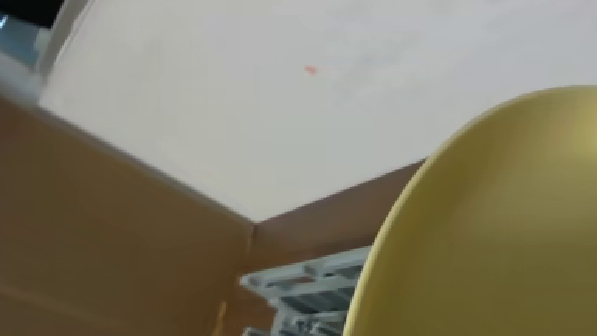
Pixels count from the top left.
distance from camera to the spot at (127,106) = 24.5 in.
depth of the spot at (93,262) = 25.6 in.
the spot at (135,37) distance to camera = 20.4 in.
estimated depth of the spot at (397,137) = 21.1 in.
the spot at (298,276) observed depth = 17.8 in.
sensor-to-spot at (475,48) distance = 16.2 in.
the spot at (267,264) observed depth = 28.3 in.
